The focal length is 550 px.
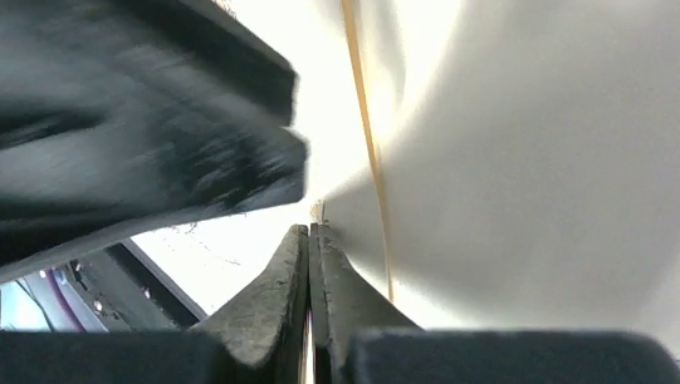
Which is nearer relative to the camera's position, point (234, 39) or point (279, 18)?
point (234, 39)

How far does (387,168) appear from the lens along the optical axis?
12.2 centimetres

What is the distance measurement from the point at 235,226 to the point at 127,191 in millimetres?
114

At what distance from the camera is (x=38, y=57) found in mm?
59

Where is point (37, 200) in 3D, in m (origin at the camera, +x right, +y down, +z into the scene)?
(-0.043, 0.001, 0.075)

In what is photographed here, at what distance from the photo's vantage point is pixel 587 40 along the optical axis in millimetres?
80

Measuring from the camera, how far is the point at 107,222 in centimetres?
8.2

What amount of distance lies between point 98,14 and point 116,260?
0.974 feet

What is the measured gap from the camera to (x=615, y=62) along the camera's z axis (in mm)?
78

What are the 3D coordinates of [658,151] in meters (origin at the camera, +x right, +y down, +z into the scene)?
(0.046, -0.006, 0.081)

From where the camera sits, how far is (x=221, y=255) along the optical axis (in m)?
0.212

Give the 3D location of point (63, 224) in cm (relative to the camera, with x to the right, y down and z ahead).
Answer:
(-4.1, 0.5, 7.9)

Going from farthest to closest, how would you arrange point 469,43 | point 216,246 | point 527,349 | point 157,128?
point 216,246 → point 469,43 → point 157,128 → point 527,349

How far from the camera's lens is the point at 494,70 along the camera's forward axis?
92mm

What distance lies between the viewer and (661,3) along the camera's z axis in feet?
0.234

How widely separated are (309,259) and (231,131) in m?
0.045

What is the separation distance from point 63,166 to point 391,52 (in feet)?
0.207

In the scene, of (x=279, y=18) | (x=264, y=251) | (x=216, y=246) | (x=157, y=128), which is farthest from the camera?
(x=216, y=246)

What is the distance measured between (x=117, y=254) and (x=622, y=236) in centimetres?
30.0

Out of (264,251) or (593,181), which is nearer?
(593,181)

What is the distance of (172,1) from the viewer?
7.3 cm

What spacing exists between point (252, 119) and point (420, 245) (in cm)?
6.2

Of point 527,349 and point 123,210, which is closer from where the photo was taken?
point 527,349
